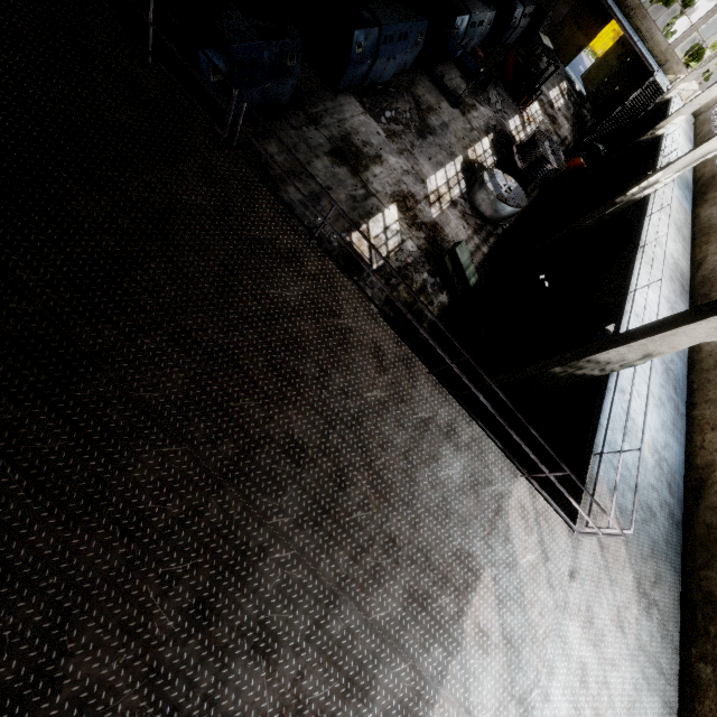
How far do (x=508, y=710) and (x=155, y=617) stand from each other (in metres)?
3.48

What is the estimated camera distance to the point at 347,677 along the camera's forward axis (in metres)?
2.91

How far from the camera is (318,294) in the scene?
4.02 meters

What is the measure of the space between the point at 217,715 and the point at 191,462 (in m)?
1.70

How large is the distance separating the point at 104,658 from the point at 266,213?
3969 mm

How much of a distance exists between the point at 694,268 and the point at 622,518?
1103cm

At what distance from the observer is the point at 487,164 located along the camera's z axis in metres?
16.1

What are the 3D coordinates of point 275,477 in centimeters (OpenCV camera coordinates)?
(-73, 104, 313)

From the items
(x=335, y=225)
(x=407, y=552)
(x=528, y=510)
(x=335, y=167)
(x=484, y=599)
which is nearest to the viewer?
(x=407, y=552)

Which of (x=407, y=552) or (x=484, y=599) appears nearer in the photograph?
(x=407, y=552)

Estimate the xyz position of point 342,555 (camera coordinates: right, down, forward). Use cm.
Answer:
(-15, 176, 321)

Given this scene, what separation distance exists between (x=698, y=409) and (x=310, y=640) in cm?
935

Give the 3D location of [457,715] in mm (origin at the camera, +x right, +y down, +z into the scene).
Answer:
(900, 3239, 3254)

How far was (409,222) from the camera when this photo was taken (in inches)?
468

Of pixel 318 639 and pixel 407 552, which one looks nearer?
pixel 318 639

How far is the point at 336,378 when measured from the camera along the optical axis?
3777 millimetres

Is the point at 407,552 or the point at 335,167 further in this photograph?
the point at 335,167

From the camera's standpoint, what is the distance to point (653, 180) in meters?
12.3

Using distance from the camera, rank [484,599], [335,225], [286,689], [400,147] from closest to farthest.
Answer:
[286,689] → [484,599] → [335,225] → [400,147]

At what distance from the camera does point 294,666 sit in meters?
2.75

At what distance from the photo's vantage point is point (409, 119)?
1375 centimetres

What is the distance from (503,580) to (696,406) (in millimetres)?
7218

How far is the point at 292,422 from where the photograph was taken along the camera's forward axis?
3.38m
